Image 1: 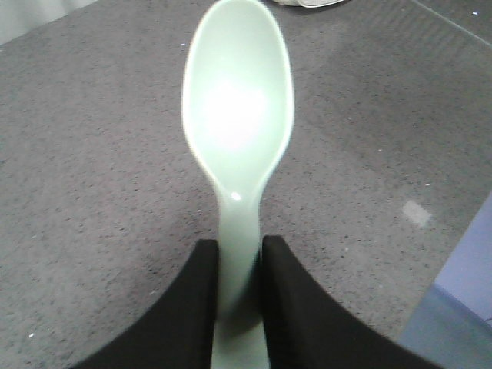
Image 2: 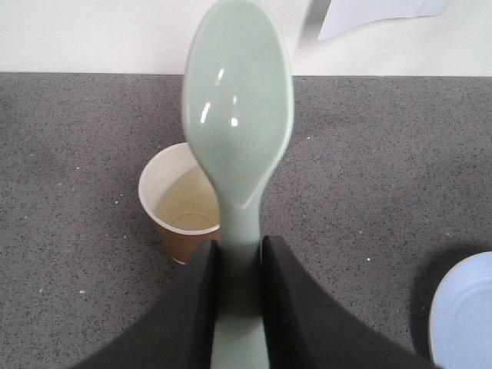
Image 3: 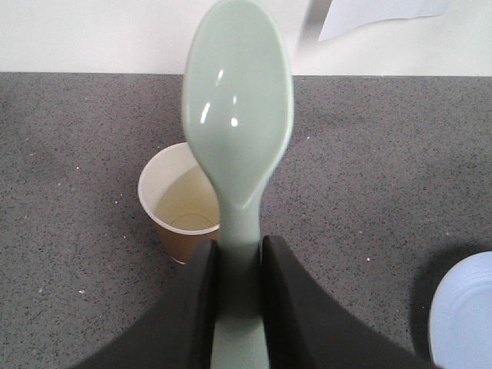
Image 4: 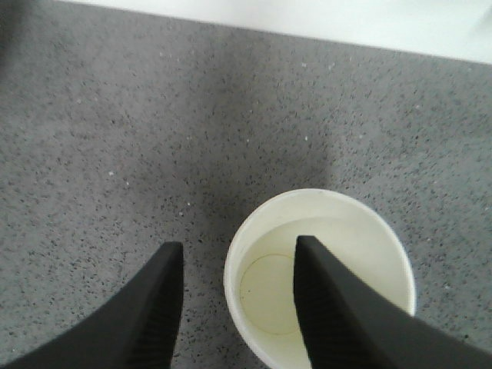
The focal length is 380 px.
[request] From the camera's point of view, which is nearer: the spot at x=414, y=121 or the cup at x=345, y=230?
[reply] The cup at x=345, y=230 is the nearer one.
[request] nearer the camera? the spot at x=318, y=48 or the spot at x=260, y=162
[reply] The spot at x=260, y=162 is in front.
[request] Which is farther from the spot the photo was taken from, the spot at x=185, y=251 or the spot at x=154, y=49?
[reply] The spot at x=154, y=49 is further.
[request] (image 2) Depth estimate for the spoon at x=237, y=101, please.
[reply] I'd say 12.6 cm.
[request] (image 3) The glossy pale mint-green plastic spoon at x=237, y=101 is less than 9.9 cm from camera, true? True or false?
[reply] False
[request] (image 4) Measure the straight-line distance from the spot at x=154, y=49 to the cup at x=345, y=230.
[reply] Estimated: 26.9 cm.
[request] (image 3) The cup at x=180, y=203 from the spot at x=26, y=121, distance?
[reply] Roughly 24.2 cm.
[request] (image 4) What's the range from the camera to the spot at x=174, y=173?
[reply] About 32.8 cm from the camera.
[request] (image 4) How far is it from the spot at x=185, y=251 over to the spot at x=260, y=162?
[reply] My estimate is 10.1 cm.
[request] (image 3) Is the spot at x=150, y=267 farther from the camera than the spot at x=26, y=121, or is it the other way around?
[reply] That would be the spot at x=26, y=121.
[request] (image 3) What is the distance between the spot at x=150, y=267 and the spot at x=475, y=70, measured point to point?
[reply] roughly 56.9 cm
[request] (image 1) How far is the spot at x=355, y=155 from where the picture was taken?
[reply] About 51.7 cm.
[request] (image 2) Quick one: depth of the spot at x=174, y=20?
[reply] Depth: 47.4 cm.
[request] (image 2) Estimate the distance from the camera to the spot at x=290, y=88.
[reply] It's about 13.0 cm away.
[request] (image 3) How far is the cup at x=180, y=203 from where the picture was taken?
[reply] It's roughly 40.2 cm from the lens.
